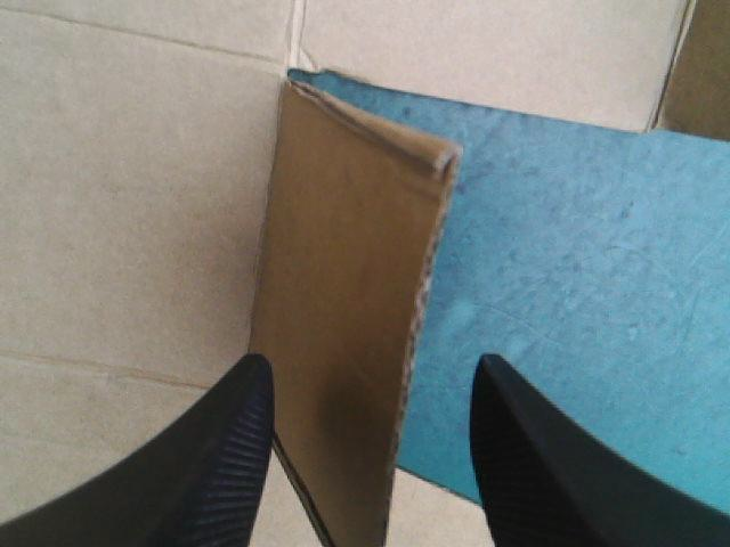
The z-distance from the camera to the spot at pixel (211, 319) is 178 mm.
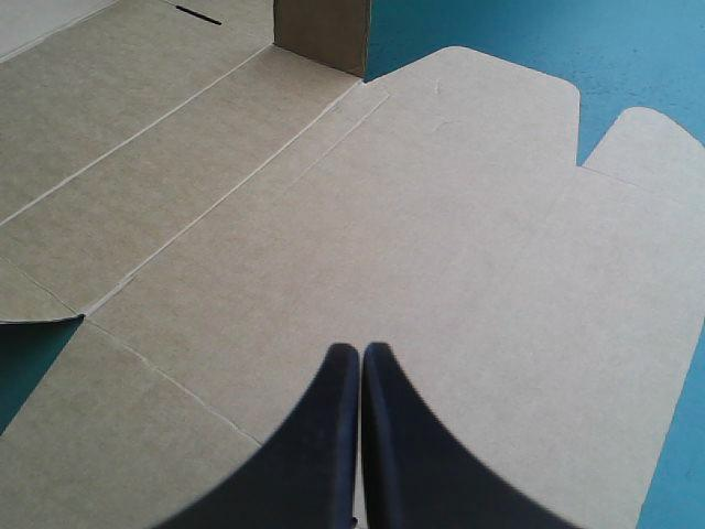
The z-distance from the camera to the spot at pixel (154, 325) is 308 mm.
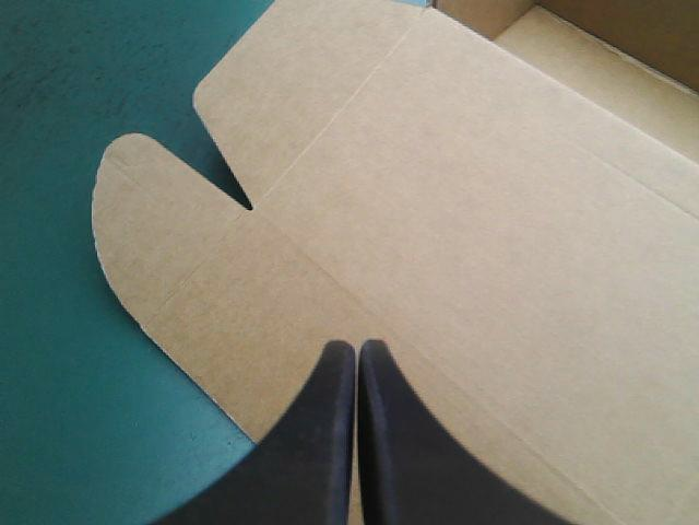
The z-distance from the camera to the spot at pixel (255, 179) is 352 mm.
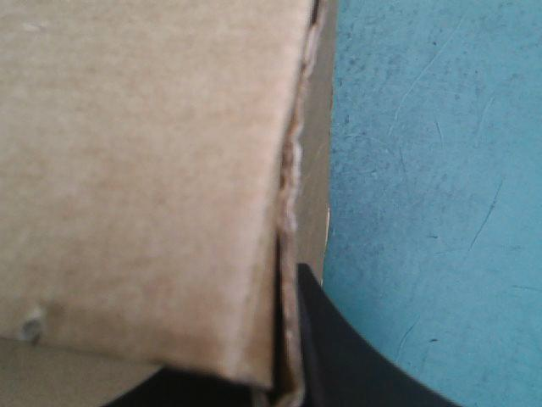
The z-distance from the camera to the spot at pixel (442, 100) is 252 mm.
